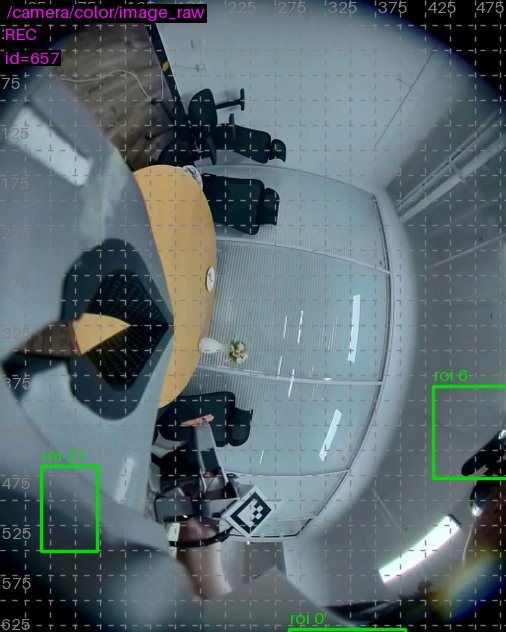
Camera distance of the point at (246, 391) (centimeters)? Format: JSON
{"result_cm": 114.3}
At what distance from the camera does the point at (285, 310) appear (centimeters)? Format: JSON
{"result_cm": 117.7}
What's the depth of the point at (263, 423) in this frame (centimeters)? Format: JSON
{"result_cm": 113.0}
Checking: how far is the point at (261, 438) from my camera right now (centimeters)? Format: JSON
{"result_cm": 112.3}
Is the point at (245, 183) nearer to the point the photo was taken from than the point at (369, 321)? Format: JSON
{"result": true}
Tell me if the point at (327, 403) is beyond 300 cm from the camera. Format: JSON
{"result": false}
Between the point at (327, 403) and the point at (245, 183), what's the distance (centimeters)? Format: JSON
{"result_cm": 202.9}
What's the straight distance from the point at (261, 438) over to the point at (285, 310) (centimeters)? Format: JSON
{"result_cm": 116.2}
